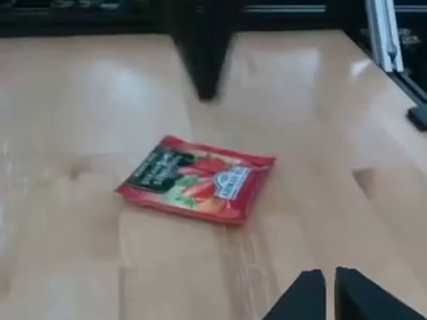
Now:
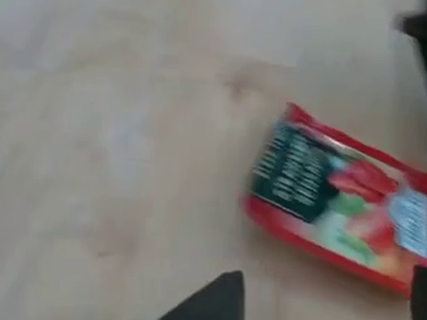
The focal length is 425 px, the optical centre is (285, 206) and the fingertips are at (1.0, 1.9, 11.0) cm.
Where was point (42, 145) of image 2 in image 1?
out of view
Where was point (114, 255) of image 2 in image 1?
out of view
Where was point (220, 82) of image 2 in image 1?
[60, 175]
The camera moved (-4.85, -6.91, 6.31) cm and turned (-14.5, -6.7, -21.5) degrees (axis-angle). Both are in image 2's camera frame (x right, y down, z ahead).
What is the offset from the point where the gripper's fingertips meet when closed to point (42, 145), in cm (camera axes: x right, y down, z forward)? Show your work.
In image 1: out of view, so can't triangulate
Depth ≈ 14.5 cm
Right of the camera = (x - centre x) * depth / focal length = (42 - 285) * 14.5 / 425 = -8.3 cm
Down from the camera = (y - centre y) * depth / focal length = (145 - 206) * 14.5 / 425 = -2.1 cm
From the fingertips = (right, down, depth) - fingertips = (-8.3, -2.1, 14.5) - (1.0, 1.9, 11.0) = (-9.3, -4.0, 3.5) cm
Between the fingers? no
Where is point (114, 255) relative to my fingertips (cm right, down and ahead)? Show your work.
In image 1: out of view, so can't triangulate
Depth ≈ 13.1 cm
Right of the camera = (x - centre x) * depth / focal length = (114 - 285) * 13.1 / 425 = -5.3 cm
Down from the camera = (y - centre y) * depth / focal length = (255 - 206) * 13.1 / 425 = 1.5 cm
From the fingertips = (right, down, depth) - fingertips = (-5.3, 1.5, 13.1) - (1.0, 1.9, 11.0) = (-6.3, -0.4, 2.1) cm
Between the fingers? no
